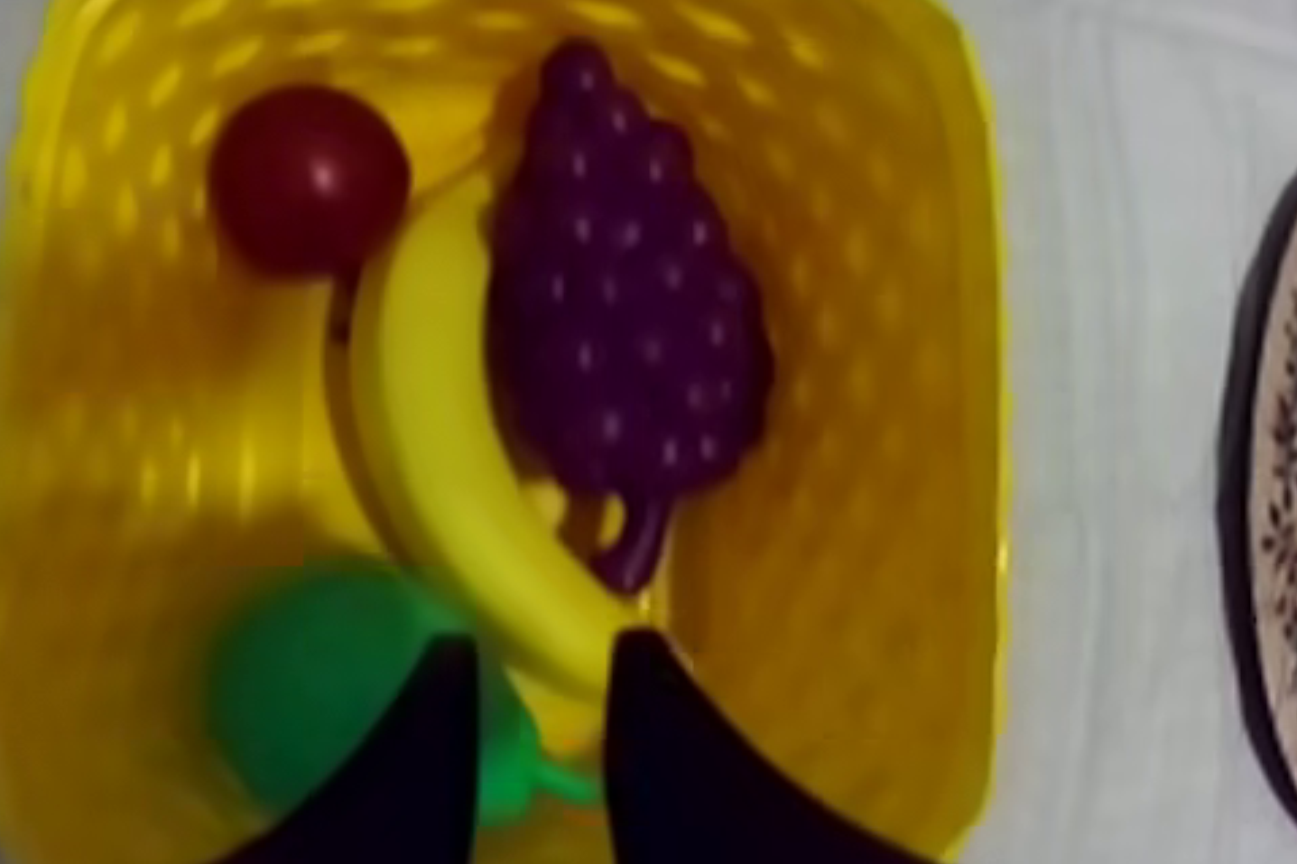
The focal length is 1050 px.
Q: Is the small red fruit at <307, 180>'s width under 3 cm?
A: nope
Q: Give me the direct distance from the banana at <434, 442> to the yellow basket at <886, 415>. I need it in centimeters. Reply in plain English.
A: Going straight from the banana at <434, 442> to the yellow basket at <886, 415> covers 10.8 cm.
